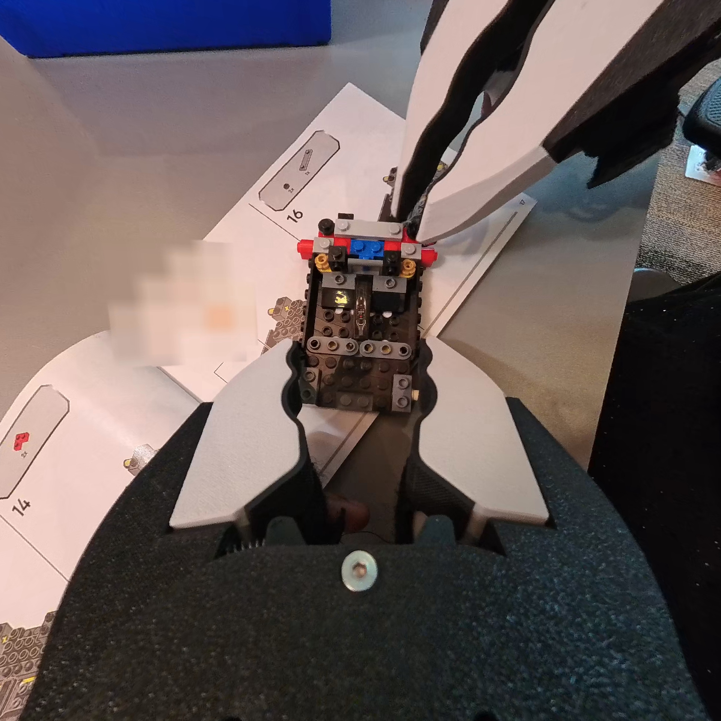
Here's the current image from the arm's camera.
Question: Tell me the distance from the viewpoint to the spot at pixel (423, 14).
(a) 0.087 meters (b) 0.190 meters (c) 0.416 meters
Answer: (b)

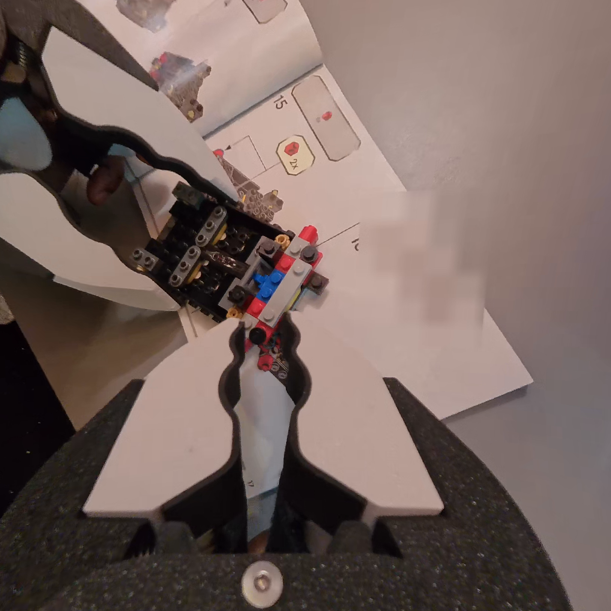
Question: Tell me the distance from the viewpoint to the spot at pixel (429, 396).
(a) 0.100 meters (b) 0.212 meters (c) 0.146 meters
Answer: (c)

